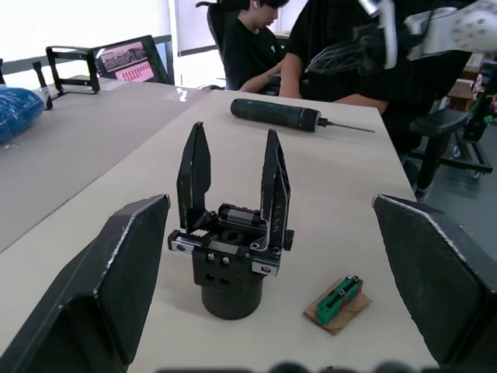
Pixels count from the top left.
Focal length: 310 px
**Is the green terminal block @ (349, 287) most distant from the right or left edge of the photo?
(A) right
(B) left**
(B) left

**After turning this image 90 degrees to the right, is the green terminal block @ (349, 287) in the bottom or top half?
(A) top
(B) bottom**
(B) bottom

